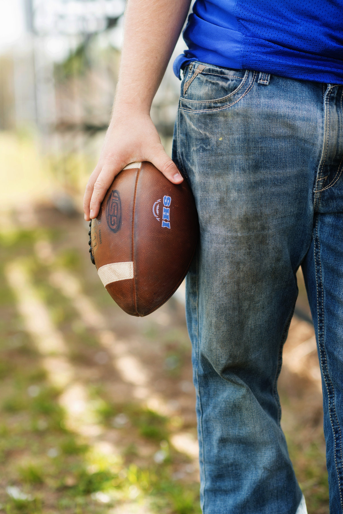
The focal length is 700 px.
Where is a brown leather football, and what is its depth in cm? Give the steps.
Position in the image: (144, 237)
Opposite edges: (135, 315), (150, 162)
Apparent size = √((150 − 135)² + (315 − 162)²) = 154 px
Physical size ≈ 24.9 cm
Depth = focal length × physical size / apparent size = 700 × 24.9 / 154 = 113.2 cm
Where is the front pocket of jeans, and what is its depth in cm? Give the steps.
Position in the image: (217, 90)
Opposite edges: (180, 102), (255, 78)
Apparent size = √((255 − 180)² + (102 − 78)²) = 79 px
Physical size ≈ 11.7 cm
Depth = focal length × physical size / apparent size = 700 × 11.7 / 79 = 103.7 cm
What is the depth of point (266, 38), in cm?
102.1
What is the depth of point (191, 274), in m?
1.18
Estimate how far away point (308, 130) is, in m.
1.03
